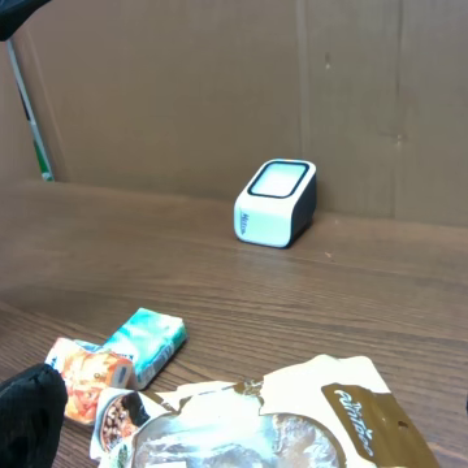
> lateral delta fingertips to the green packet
For the green packet: 10.8 centimetres left.
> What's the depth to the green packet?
Looks like 37.7 centimetres.
